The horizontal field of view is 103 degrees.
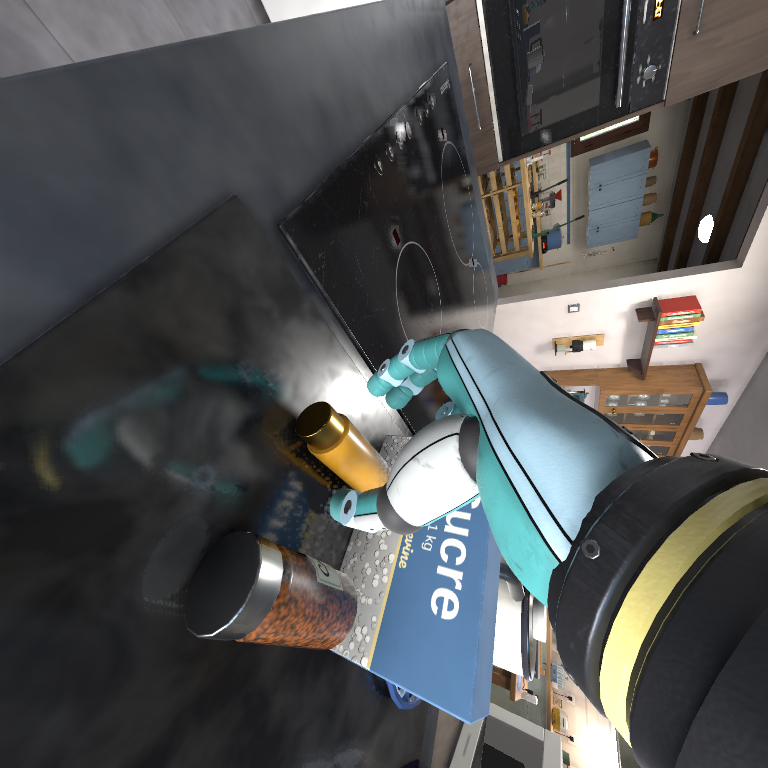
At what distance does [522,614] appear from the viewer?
0.278 metres

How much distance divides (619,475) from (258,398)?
0.171 m

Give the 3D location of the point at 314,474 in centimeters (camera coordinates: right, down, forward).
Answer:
(-5.1, 6.6, 21.9)

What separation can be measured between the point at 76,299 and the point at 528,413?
0.550ft

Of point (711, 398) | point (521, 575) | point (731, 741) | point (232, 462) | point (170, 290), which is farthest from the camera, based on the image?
point (711, 398)

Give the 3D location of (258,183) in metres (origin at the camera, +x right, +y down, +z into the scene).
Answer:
(-0.080, -0.127, 0.191)

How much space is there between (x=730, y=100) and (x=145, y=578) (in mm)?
4933

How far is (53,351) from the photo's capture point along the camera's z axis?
4.25 inches

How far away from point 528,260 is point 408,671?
5887 mm

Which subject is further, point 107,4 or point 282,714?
point 107,4

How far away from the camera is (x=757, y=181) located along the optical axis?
2450 mm

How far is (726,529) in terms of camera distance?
0.047 m

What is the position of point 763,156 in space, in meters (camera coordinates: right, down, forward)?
(2.982, -1.788, 2.370)

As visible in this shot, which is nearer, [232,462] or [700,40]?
[232,462]

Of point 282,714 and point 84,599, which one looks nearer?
point 84,599

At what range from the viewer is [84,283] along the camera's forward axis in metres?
0.119

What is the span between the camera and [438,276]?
460 mm

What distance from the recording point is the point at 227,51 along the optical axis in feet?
0.576

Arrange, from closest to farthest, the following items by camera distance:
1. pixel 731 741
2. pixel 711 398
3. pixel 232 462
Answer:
pixel 731 741 < pixel 232 462 < pixel 711 398

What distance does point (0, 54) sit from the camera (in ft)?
2.242

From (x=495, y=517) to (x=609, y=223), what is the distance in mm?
6074

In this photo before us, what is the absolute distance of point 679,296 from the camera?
2.284 meters

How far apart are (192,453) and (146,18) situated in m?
1.547
